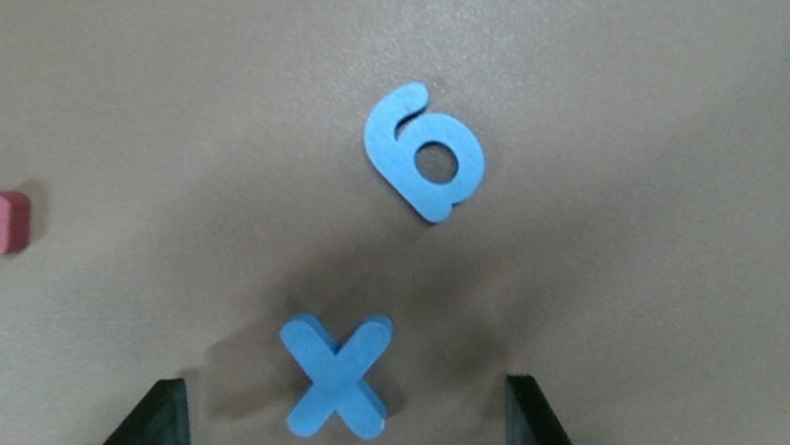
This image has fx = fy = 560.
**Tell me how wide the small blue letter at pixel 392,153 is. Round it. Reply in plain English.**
Around 2 centimetres across.

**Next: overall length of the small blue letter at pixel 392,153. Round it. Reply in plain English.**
Roughly 3 centimetres.

